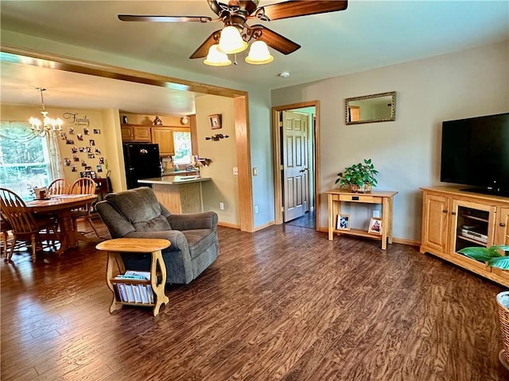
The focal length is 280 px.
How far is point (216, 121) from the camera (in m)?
4.930
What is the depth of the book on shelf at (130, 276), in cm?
237.9
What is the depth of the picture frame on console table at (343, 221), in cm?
414.1
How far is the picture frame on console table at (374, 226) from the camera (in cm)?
380.5
